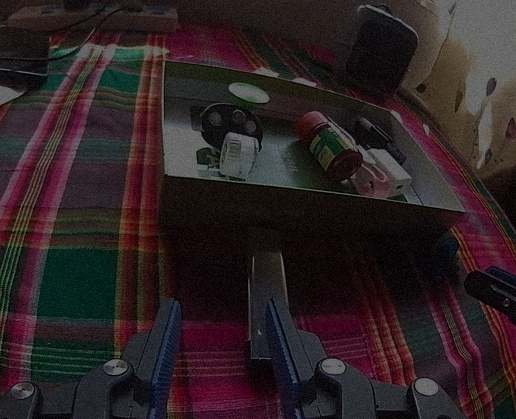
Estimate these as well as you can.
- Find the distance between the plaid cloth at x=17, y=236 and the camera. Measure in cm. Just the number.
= 12.8
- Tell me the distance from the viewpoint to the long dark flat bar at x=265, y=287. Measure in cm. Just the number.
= 15.0
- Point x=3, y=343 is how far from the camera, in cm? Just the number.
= 9.3
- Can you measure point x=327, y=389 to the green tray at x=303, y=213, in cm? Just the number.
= 11.6
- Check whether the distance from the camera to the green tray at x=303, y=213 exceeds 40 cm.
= Nope
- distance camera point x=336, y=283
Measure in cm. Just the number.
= 17.8
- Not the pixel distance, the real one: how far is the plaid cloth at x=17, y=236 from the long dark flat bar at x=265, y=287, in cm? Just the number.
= 13.2
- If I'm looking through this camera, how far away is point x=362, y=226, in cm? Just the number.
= 20.6
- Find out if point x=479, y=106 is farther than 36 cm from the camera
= Yep
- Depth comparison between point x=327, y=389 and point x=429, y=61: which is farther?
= point x=429, y=61
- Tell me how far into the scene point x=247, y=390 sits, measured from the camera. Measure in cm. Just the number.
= 12.1
